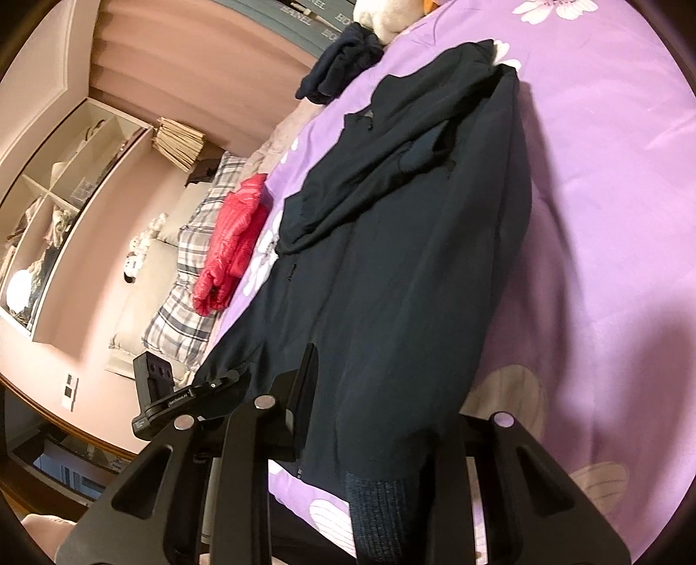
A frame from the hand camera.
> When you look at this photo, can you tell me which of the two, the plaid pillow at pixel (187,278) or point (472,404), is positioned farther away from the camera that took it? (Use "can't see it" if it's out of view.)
plaid pillow at pixel (187,278)
